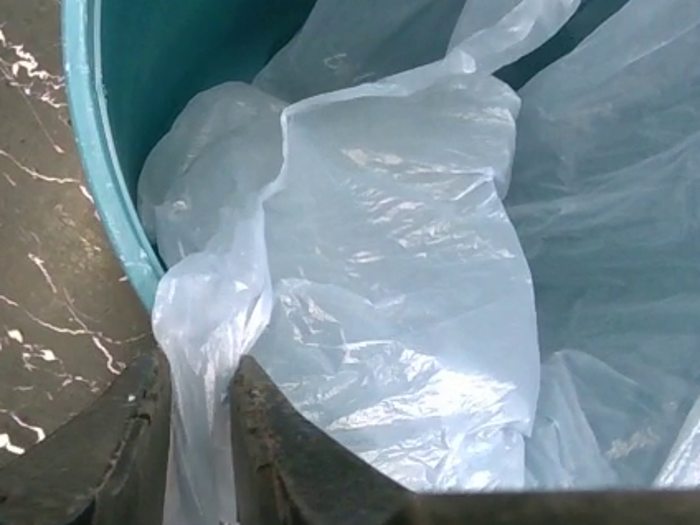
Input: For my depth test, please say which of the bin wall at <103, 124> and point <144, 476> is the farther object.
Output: The bin wall at <103, 124>
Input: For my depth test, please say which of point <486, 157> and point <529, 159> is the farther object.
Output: Point <529, 159>
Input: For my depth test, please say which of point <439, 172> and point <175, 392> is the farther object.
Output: Point <439, 172>
